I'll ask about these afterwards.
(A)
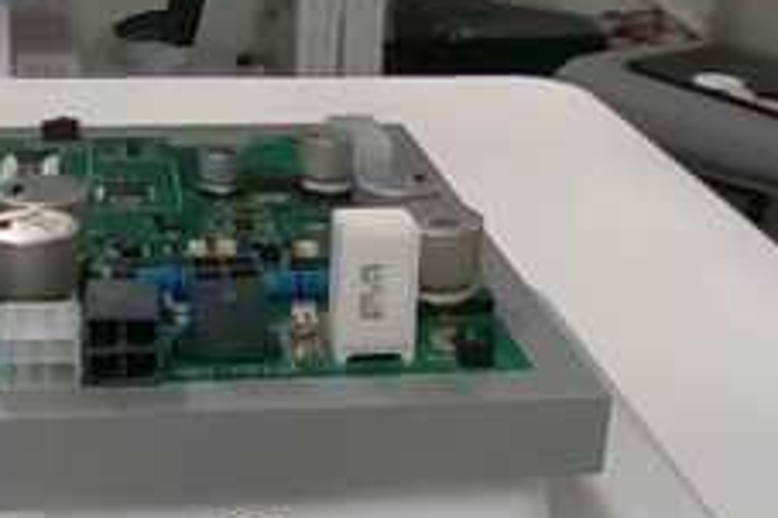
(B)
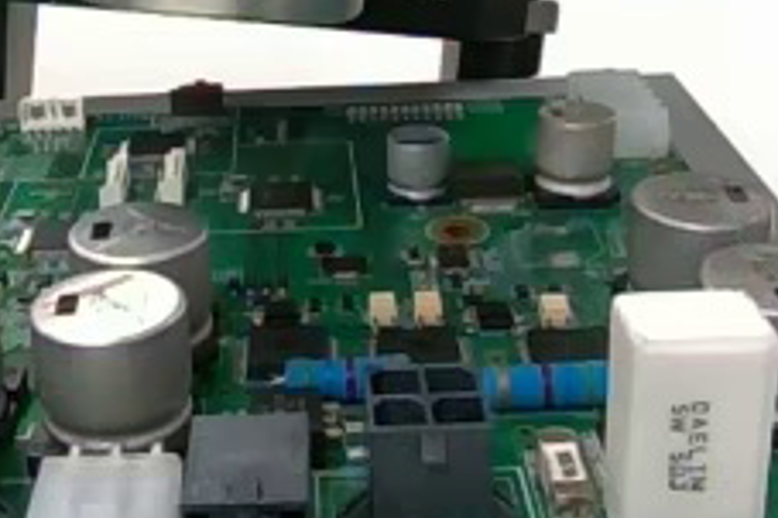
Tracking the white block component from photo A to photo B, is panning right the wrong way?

No.

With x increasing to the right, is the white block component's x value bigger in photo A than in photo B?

No.

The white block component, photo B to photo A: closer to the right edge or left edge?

Left edge.

